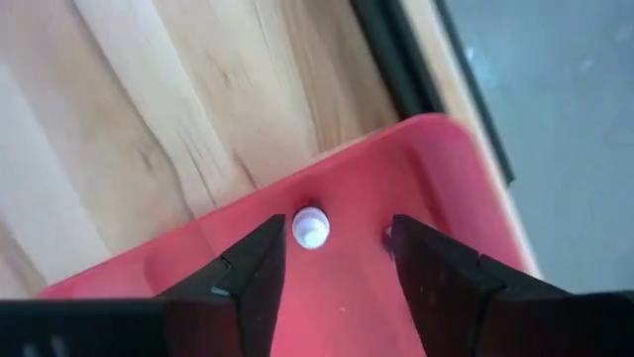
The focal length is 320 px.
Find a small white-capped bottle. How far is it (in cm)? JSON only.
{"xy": [309, 227], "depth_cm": 14.3}
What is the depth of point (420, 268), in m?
0.09
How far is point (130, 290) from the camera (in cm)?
19.0
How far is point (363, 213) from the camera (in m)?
0.19
